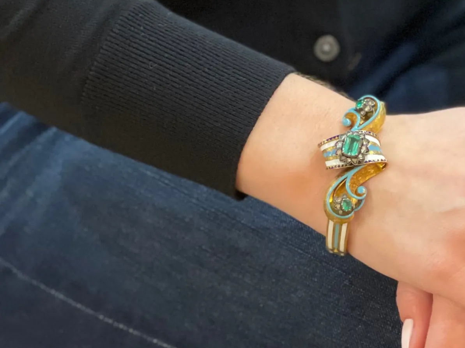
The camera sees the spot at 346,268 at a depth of 613 mm.
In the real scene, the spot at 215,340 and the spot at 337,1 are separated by 176 mm, point to point.
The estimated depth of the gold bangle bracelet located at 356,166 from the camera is 587 mm.
